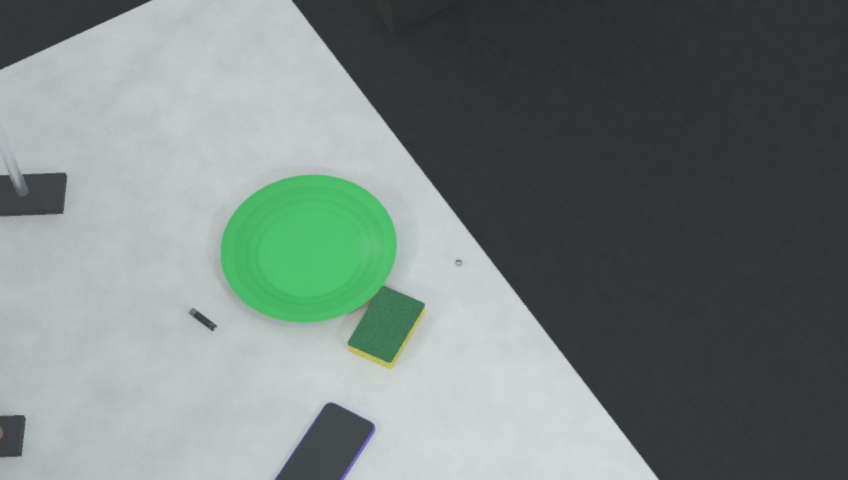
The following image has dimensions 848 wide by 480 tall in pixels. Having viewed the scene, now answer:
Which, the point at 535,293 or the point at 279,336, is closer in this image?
the point at 279,336

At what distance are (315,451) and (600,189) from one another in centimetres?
130.5

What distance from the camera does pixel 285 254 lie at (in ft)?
7.590

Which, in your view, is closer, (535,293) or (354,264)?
(354,264)

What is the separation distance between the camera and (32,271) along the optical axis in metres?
2.314

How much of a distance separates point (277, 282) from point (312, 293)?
0.174ft

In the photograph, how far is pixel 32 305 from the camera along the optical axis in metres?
2.283

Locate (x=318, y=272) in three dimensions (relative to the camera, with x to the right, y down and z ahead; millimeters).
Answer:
(-147, 45, 2295)

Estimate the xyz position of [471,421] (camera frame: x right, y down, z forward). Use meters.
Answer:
(0.063, 0.239, 2.166)

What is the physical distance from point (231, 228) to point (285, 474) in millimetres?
387

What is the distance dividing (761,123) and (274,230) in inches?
54.67

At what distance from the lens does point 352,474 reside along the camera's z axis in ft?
6.983

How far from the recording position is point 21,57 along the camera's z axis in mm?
3515

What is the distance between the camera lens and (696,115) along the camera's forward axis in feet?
11.096

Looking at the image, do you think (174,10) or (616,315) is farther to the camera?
(616,315)

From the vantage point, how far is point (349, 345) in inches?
87.04

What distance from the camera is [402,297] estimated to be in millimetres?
2245

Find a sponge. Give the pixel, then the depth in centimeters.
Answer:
(386,327), 222.0 centimeters
